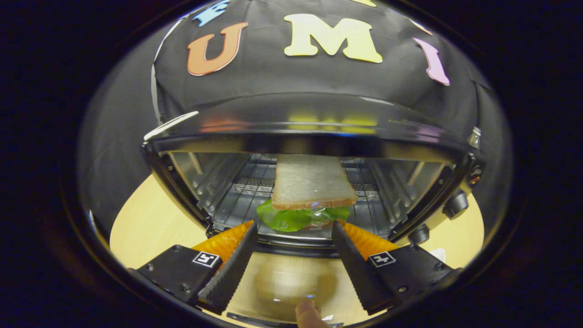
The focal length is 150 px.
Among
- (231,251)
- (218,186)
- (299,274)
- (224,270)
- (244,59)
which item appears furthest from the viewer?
(244,59)

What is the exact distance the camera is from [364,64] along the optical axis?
1.243ft

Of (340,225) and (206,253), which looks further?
(340,225)

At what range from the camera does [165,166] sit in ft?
0.413

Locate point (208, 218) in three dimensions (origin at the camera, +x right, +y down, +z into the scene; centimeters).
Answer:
(-13.4, 9.3, 19.6)

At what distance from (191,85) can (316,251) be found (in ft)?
2.793

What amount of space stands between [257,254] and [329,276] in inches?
4.86

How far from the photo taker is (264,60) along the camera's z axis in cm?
40.2

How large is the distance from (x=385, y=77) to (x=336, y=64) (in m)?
0.208

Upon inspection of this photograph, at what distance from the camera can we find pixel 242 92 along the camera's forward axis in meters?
0.500

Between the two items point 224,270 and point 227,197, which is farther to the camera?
point 227,197

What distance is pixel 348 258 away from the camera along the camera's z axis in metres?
0.092

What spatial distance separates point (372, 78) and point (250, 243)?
26.06 inches

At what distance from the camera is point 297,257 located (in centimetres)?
19.6

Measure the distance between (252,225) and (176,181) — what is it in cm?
11.5

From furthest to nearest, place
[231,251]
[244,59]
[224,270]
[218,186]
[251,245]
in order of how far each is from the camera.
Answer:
[244,59]
[218,186]
[251,245]
[231,251]
[224,270]

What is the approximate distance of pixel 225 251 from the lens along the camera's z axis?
8.7 centimetres

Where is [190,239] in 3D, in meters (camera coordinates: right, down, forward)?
(-0.210, 0.169, 0.214)

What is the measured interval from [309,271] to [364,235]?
0.442 ft

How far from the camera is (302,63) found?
1.370 feet

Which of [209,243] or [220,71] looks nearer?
[209,243]

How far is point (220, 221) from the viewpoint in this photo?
208mm

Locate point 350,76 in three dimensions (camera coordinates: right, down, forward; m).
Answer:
(0.226, -0.394, 0.429)
